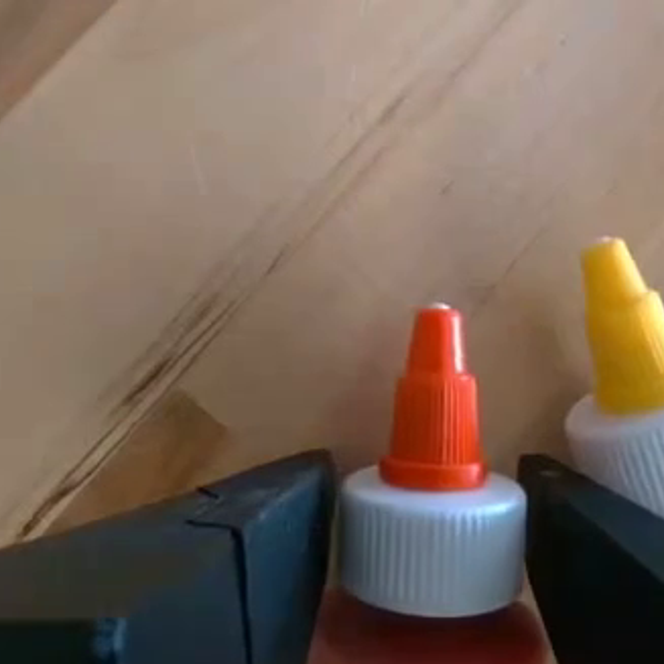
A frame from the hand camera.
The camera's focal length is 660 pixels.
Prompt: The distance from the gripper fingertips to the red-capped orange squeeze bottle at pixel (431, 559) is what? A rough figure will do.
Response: 3 centimeters from the fingertips.

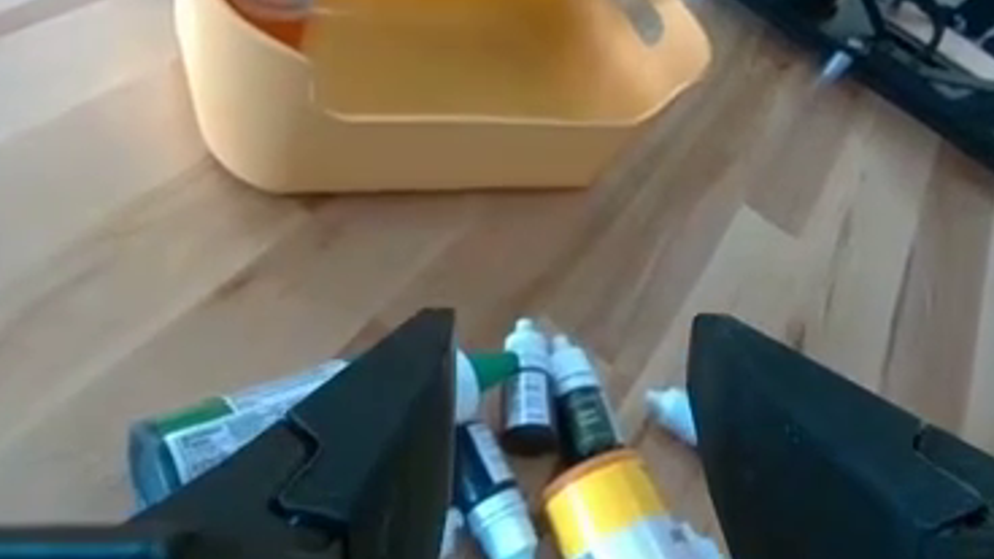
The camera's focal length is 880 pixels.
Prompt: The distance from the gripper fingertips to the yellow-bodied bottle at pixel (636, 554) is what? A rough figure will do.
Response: 16 centimeters from the fingertips.

